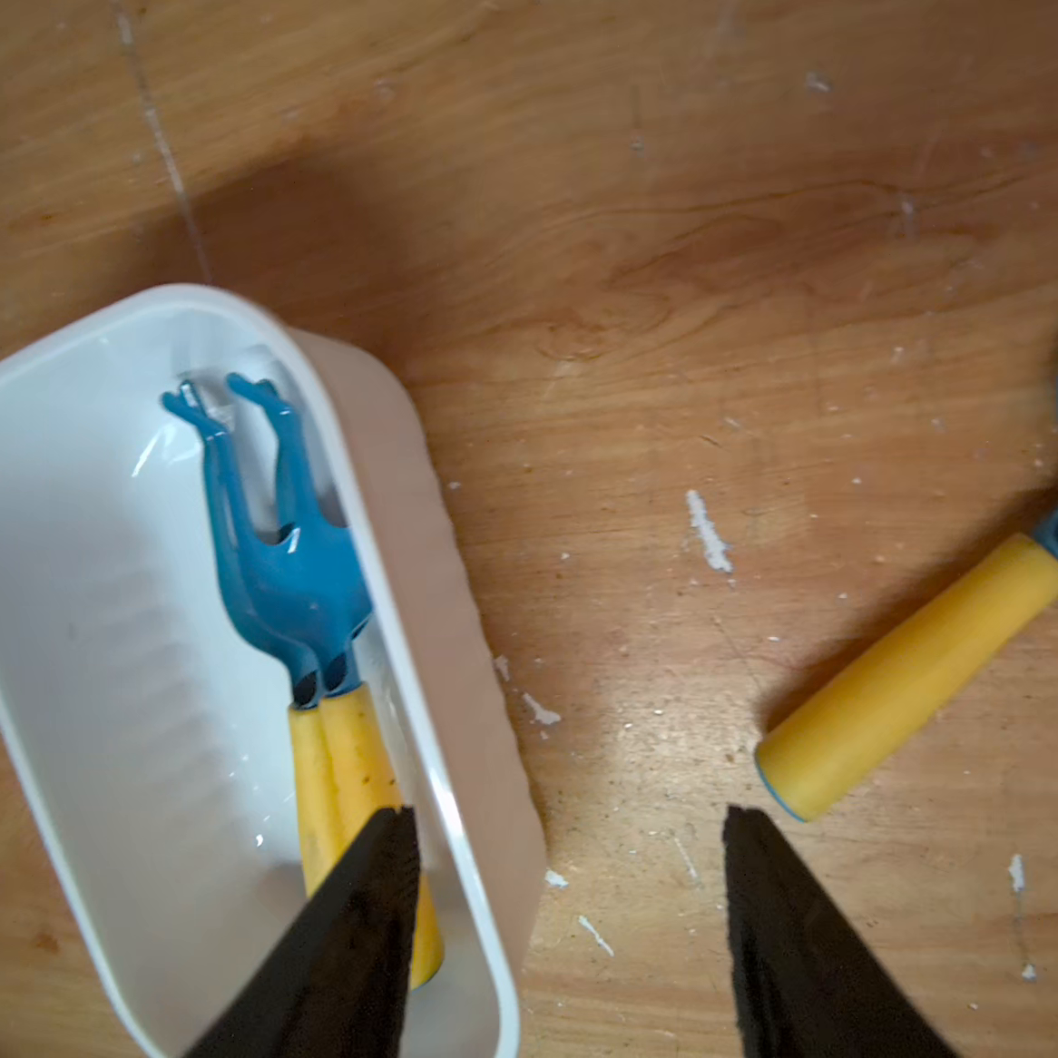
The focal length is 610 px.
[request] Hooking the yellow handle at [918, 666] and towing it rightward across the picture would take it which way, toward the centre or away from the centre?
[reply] away from the centre
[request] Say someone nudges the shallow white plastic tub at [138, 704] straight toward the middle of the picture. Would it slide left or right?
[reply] right
